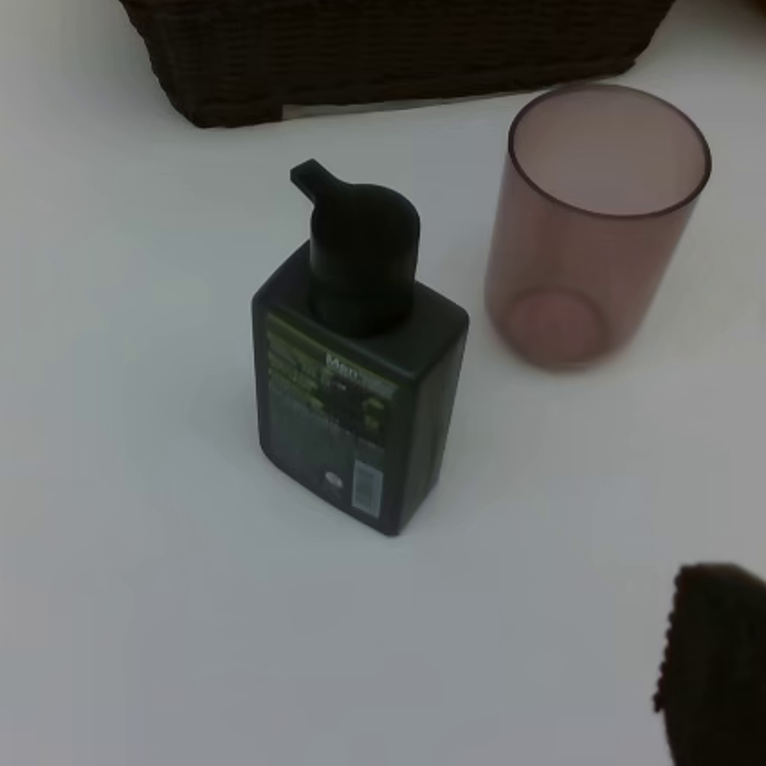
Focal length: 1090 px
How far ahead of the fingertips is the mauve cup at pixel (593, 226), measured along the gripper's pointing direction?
245 millimeters
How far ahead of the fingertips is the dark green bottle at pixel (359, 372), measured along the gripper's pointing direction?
196 millimeters
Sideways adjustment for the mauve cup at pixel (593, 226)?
Right by 102 millimeters
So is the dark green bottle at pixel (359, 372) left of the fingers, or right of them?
Right
